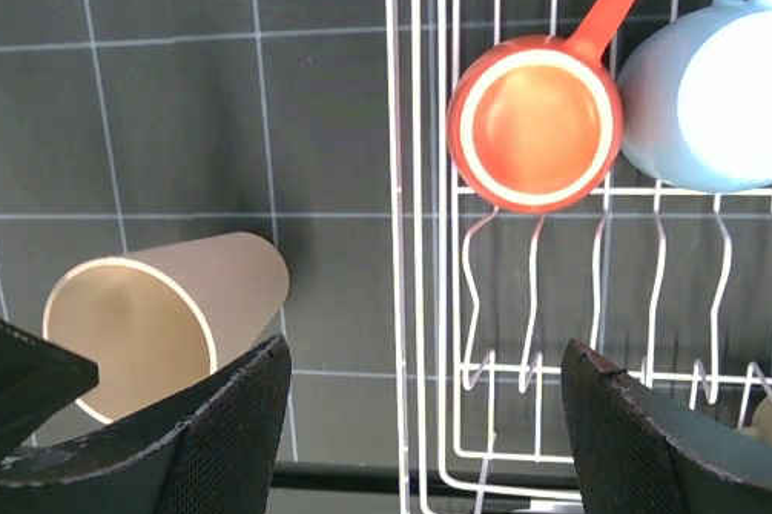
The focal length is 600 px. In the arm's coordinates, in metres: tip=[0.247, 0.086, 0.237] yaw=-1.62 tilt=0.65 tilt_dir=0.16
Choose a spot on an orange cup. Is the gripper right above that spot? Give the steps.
Orange cup: at (536, 114)
Spot straight below the gripper: (489, 219)
Gap right in the image ≈ 0.025 m
Gap up in the image ≈ 0.058 m
Image right, in the arm's axes = (cos(yaw), sin(yaw)) = (cos(-1.62), sin(-1.62)) = (-0.049, -0.999)
Image up, in the arm's axes = (-sin(yaw), cos(yaw)) = (0.999, -0.049)
Move = gap right × image right + gap up × image up = 0.025 × (-0.049, -0.999) + 0.058 × (0.999, -0.049) = (0.057, -0.028) m
Goal = tip + move = (0.247, 0.086) + (0.057, -0.028) = (0.304, 0.058) m
Length of the move = √(0.057² + (-0.028)²) = 0.064 m
Lined up (within 0.02 m)? 0.064 ≥ 0.02, so no
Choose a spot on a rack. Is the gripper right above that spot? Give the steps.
Rack: at (468, 372)
Spot straight below the gripper: (489, 219)
Gap right in the image ≈ -0.010 m
Gap up in the image ≈ -0.101 m
Image right, in the arm's axes = (cos(yaw), sin(yaw)) = (cos(-1.62), sin(-1.62)) = (-0.049, -0.999)
Image up, in the arm's axes = (-sin(yaw), cos(yaw)) = (0.999, -0.049)
Move = gap right × image right + gap up × image up = -0.010 × (-0.049, -0.999) + (-0.101) × (0.999, -0.049) = (-0.100, 0.015) m
Goal = tip + move = (0.247, 0.086) + (-0.100, 0.015) = (0.147, 0.101) m
Length of the move = √((-0.100)² + 0.015²) = 0.101 m
Lined up (within 0.02 m)? 0.101 ≥ 0.02, so no
